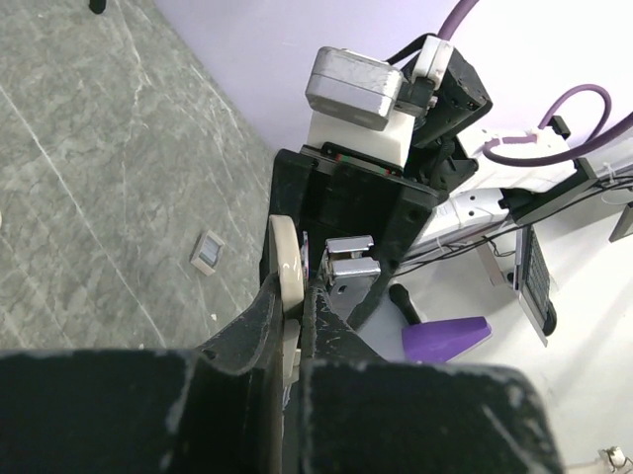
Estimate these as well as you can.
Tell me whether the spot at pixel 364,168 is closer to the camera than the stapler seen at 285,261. no
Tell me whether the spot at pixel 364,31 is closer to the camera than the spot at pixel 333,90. no
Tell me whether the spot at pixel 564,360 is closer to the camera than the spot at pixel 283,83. no
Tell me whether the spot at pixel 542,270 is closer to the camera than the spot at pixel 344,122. no
